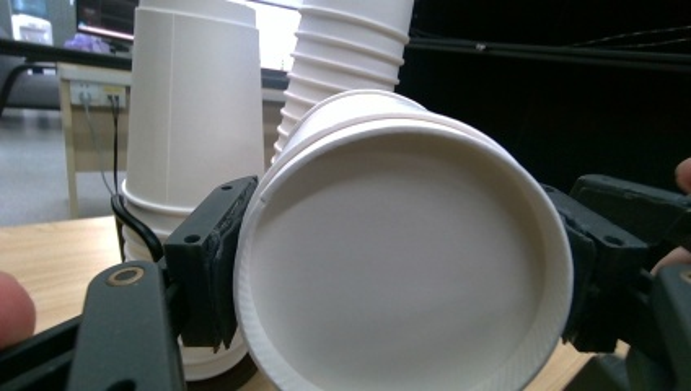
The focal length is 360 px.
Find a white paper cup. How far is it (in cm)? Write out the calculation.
Location: (404, 276)
Opposite edges: (240, 240), (566, 240)
Size in pixels = 566 - 240 = 326 px
Actual size ~ 6.5 cm
Distance from the camera = focal length * actual size / size in pixels = 360 * 6.5 / 326 = 7.2 cm
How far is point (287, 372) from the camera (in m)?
0.078
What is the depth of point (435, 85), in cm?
133.1
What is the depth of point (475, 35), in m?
1.222
